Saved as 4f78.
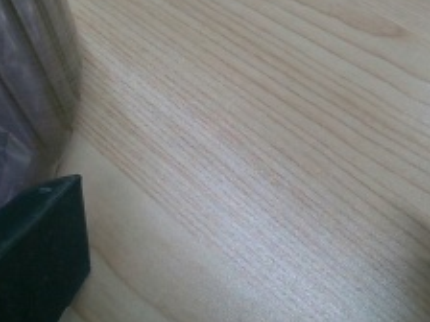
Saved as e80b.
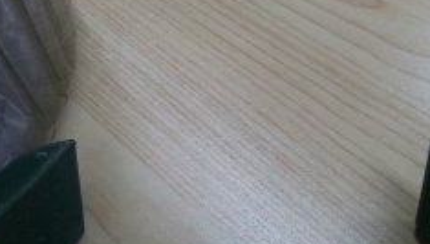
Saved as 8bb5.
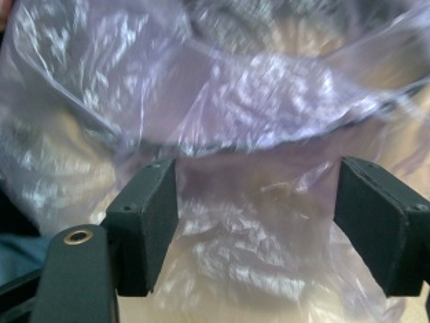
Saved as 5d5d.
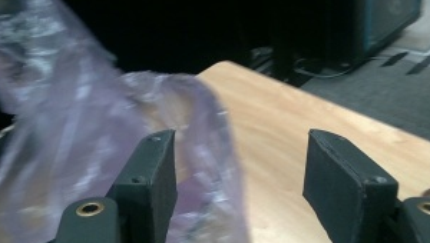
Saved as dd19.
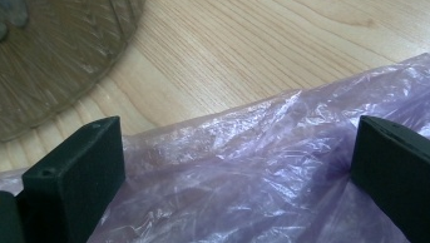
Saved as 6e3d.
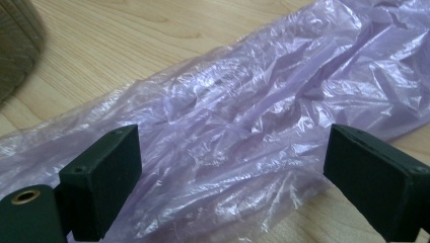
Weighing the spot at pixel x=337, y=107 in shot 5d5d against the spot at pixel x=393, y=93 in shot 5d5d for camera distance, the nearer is the spot at pixel x=337, y=107 in shot 5d5d.
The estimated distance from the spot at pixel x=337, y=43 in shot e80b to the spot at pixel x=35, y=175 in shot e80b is 10 centimeters.
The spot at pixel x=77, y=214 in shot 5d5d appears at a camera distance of 7 centimeters.
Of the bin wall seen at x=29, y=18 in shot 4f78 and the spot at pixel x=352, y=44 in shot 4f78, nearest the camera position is the bin wall seen at x=29, y=18 in shot 4f78.
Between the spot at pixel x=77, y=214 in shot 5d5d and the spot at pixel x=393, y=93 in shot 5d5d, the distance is 166 centimeters.
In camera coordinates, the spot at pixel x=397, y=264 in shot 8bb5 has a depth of 7 centimeters.
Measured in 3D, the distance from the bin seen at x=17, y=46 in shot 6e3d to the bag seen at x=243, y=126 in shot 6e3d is 15 centimeters.
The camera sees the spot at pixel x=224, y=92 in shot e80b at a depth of 12 centimeters.
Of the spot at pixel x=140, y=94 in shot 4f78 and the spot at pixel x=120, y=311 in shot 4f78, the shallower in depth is the spot at pixel x=120, y=311 in shot 4f78.
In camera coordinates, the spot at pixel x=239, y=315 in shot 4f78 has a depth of 9 centimeters.
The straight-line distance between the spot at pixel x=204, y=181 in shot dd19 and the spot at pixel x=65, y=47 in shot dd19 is 8 centimeters.
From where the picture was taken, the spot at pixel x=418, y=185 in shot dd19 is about 6 centimeters away.
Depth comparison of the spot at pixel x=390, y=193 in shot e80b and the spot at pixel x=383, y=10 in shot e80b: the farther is the spot at pixel x=383, y=10 in shot e80b.
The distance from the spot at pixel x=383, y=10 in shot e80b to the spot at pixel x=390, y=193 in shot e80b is 7 centimeters.
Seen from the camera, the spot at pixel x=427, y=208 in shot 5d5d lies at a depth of 7 centimeters.
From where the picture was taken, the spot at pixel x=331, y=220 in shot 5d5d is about 8 centimeters away.
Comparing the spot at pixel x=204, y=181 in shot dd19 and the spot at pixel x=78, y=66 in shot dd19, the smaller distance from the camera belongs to the spot at pixel x=204, y=181 in shot dd19.
